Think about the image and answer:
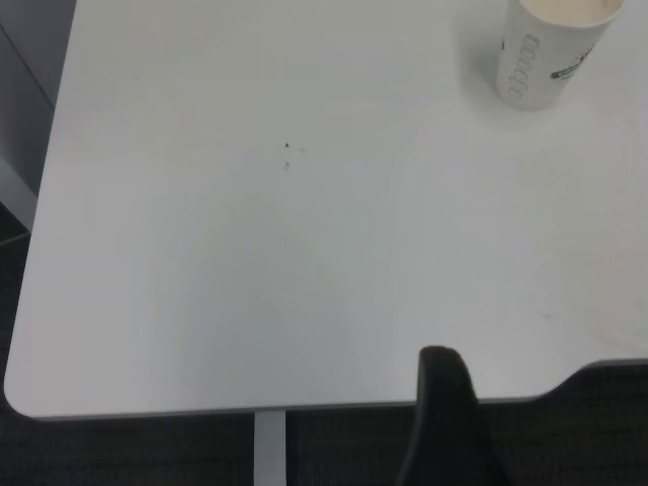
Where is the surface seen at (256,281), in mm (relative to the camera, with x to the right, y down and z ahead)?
(-62, 26, 514)

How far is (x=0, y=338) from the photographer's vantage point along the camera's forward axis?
1421 mm

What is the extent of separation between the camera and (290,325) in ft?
1.63

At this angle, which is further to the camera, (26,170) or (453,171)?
(26,170)

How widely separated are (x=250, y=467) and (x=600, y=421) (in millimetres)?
730

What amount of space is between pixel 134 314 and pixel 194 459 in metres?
0.90

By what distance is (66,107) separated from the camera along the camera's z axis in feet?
1.96

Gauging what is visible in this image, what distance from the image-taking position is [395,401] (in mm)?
471

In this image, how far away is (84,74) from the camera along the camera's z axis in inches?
24.13

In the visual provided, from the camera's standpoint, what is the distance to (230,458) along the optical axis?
1.30 m

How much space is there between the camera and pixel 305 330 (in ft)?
1.62

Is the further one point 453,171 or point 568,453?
point 568,453

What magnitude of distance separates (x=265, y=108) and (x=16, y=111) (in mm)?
244

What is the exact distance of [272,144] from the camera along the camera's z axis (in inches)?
22.50

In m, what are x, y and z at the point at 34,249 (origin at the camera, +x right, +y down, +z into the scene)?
(-0.252, -0.001, 0.534)

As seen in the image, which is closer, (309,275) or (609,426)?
(309,275)

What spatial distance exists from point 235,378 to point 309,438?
87.9 cm
